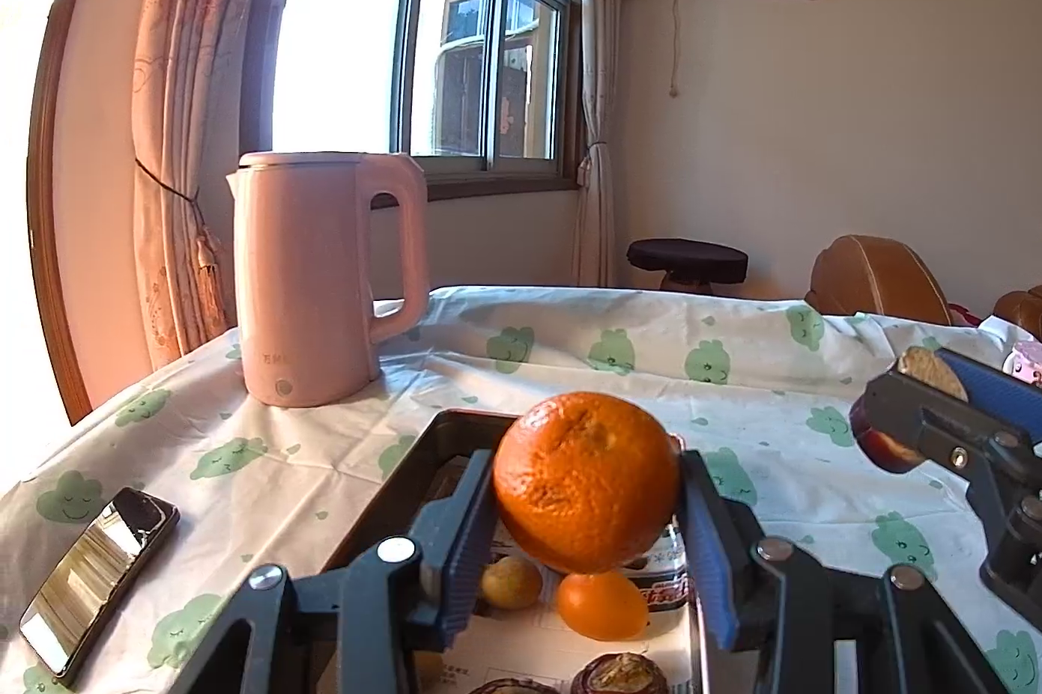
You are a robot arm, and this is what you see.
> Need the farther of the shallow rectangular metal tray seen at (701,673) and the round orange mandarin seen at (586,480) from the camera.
The shallow rectangular metal tray
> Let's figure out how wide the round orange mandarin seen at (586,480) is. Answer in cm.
4.3 centimeters
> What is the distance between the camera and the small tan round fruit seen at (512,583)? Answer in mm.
179 millimeters
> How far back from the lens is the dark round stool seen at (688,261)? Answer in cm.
204.0 centimeters
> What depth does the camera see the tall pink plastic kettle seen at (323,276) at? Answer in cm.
32.7 centimeters
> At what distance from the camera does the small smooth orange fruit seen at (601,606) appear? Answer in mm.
165 millimeters
